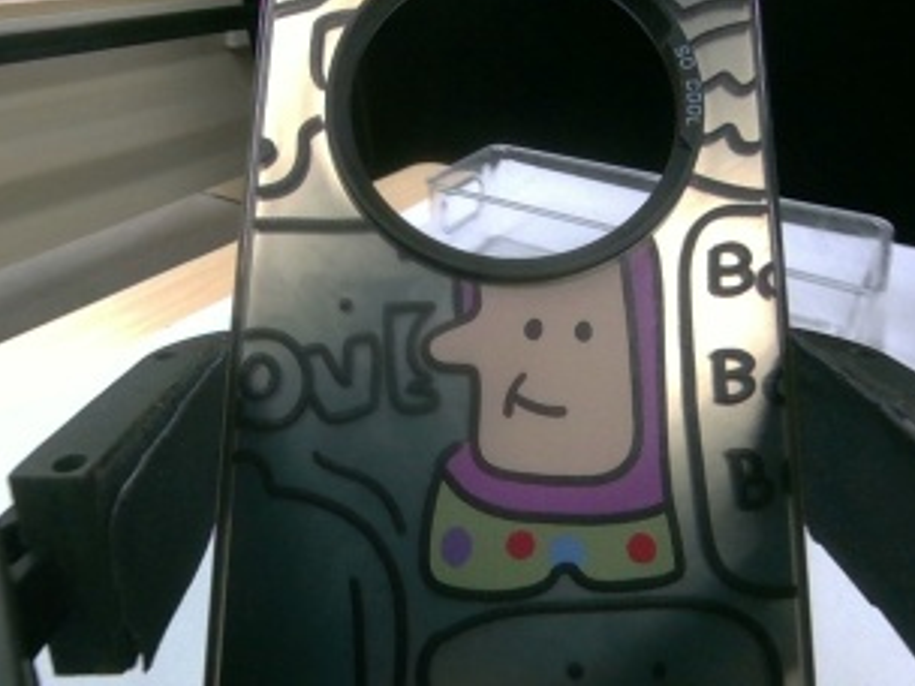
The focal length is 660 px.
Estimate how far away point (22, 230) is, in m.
1.388
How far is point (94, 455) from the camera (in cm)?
6.0
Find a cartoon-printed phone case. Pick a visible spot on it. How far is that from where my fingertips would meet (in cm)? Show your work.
Where the fingertips would meet: pixel (495, 368), depth ≈ 11.4 cm
Cartoon-printed phone case: pixel (513, 509), depth ≈ 7.8 cm
Forward = object depth − fingertip depth = 7.8 − 11.4 = -3.6 cm
Right of the fingertips ≈ -0.1 cm
Down from the fingertips ≈ 1.5 cm
Distance = √(forward² + right² + down²) = √((-3.6)² + (-0.1)² + 1.5²) = 3.9 cm
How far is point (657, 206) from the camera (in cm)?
8.6
